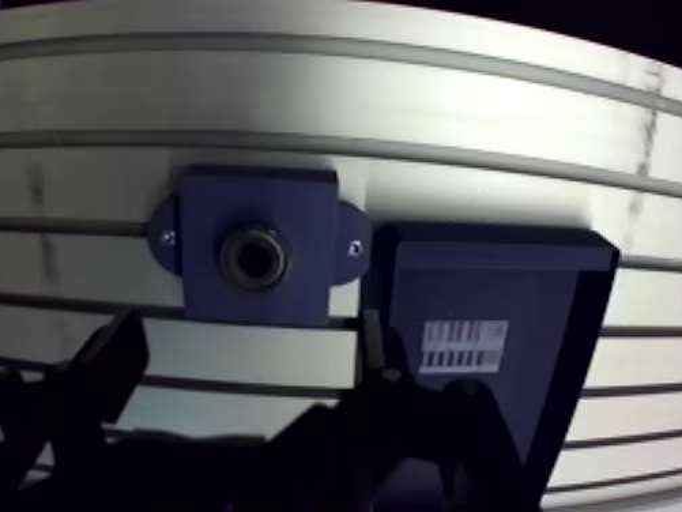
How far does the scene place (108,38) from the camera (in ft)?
0.767

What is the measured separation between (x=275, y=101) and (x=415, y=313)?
13.6 cm

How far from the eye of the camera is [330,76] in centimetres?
24.4

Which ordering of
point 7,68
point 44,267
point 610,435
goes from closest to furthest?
point 7,68, point 44,267, point 610,435

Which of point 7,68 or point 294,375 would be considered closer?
point 7,68

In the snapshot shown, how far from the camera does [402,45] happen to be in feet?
0.801

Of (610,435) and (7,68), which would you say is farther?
(610,435)

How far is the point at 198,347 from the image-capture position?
297mm

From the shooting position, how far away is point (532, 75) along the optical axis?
0.252 meters

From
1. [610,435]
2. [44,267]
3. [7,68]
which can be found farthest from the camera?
[610,435]

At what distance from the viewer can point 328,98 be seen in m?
0.248

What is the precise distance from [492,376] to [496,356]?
1.5 cm

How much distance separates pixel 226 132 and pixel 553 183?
176mm

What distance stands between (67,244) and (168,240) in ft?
0.221

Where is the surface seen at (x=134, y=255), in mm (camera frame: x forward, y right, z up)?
(274, -114, 1)

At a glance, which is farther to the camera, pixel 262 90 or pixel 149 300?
pixel 149 300

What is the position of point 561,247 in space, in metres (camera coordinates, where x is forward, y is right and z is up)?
(0.251, 0.113, 0.005)

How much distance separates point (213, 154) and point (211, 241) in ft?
0.149

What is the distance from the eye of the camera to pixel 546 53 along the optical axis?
0.794 feet

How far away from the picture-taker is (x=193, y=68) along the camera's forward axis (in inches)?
9.39

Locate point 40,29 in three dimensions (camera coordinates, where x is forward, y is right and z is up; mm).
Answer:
(223, -158, 121)

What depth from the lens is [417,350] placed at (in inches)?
11.62

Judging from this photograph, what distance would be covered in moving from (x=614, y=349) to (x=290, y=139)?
24.9 centimetres
